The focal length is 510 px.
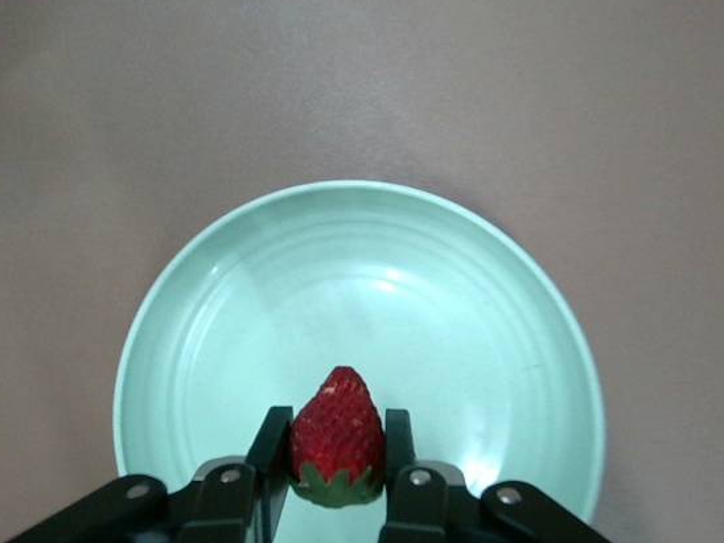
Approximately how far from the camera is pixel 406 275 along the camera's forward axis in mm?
223

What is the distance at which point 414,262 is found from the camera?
0.726ft

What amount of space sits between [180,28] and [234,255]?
0.115 m

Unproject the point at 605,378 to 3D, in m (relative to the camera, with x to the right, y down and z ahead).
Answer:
(0.105, 0.046, 0.219)

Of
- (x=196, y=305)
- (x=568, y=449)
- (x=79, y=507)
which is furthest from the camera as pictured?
(x=196, y=305)

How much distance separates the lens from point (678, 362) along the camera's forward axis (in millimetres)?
216

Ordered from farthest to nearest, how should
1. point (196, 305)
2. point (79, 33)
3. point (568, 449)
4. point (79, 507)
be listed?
point (79, 33), point (196, 305), point (568, 449), point (79, 507)

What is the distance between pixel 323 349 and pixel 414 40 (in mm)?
145

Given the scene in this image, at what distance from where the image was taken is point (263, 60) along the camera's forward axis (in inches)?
9.32

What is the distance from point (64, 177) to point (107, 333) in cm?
7.9

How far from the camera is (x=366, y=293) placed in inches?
8.89

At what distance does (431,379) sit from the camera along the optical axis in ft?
0.732

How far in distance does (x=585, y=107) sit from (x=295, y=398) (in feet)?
0.593

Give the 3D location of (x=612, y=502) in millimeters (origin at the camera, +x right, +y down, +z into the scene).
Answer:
(108, 100, 219)

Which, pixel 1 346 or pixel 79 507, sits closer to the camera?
pixel 79 507

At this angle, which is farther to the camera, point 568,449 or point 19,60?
point 19,60

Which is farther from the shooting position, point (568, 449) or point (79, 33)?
point (79, 33)

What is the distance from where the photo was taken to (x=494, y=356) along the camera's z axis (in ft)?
0.718

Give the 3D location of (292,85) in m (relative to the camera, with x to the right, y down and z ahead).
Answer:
(-0.032, -0.086, 0.235)

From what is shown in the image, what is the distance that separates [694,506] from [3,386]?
0.323m

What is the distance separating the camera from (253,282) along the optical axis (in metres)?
0.227

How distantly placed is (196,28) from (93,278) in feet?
0.424

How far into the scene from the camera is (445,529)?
0.314ft
